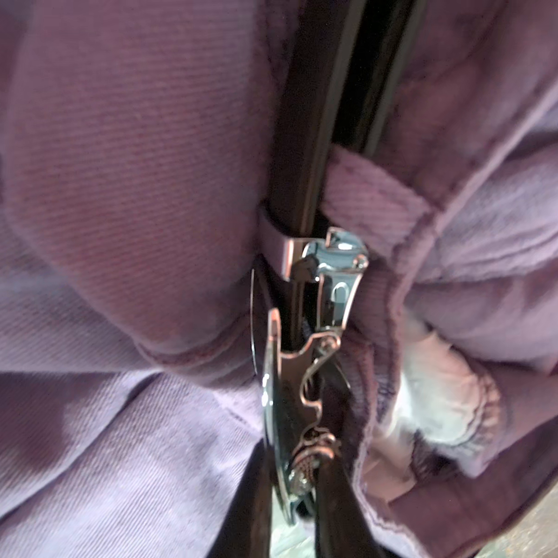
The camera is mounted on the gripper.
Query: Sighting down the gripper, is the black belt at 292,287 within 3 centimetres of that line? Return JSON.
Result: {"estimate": false}
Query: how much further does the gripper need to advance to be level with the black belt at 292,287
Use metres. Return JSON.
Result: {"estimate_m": 0.006}
